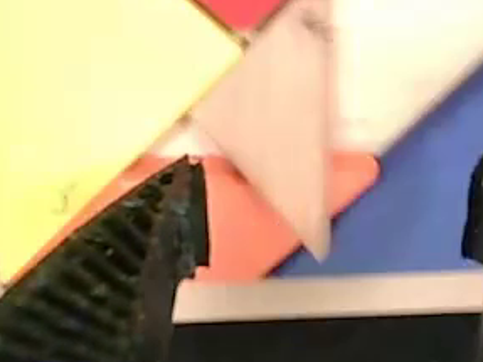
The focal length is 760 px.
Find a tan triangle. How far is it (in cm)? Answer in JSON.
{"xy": [266, 115], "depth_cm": 14.2}
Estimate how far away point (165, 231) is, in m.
0.110
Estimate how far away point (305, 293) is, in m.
0.162
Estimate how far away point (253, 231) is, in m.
0.154
